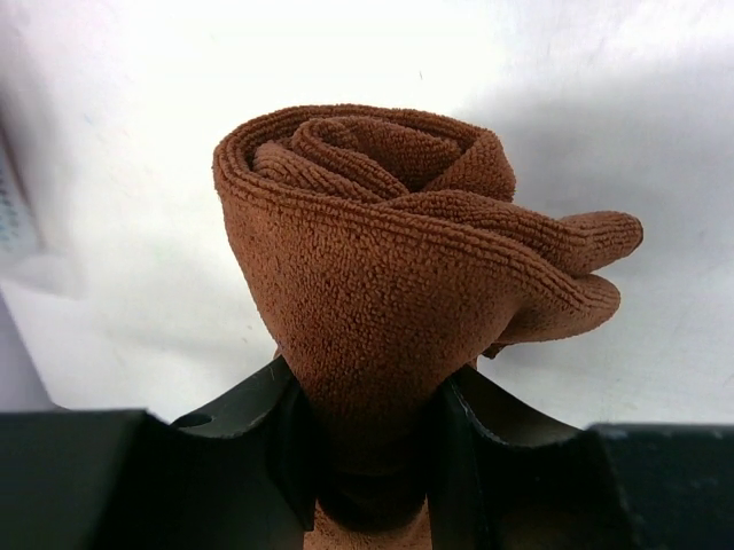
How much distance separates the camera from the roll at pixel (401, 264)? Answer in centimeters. ~8.8 cm.
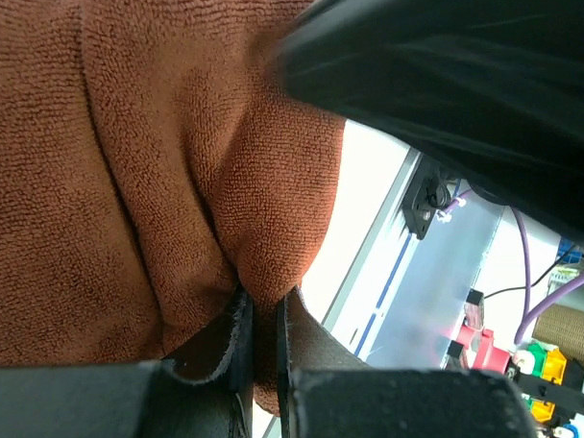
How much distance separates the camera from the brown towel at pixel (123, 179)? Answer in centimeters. ~10.0 cm.
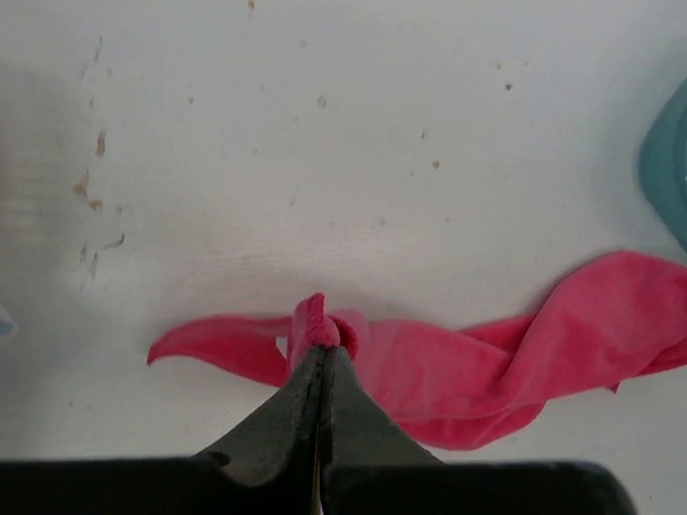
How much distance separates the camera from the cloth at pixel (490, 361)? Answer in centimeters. ~40.1 cm.
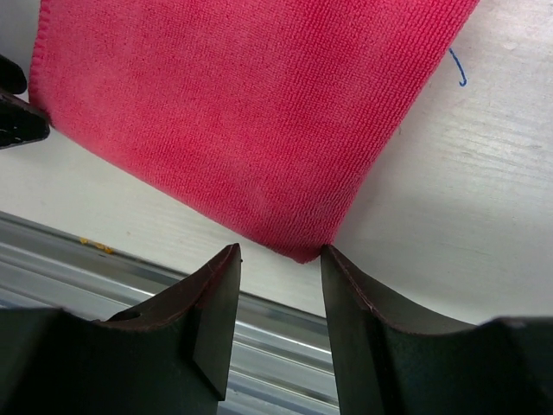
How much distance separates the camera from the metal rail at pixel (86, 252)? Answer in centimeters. ~21.4 cm.
